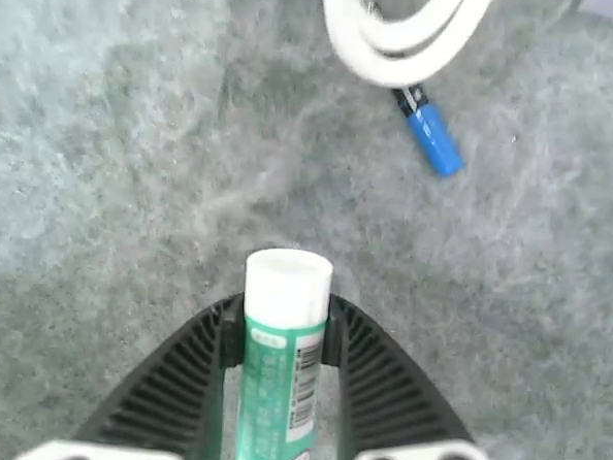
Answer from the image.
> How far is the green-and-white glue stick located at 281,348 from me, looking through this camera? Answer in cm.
11.4cm or so.
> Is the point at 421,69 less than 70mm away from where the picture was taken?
No
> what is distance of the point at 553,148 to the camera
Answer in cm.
Around 16.9cm.
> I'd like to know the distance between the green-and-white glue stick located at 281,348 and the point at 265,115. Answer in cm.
Approximately 9.4cm.
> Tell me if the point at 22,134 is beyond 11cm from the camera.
Yes
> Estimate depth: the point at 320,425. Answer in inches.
About 6.9in from the camera.
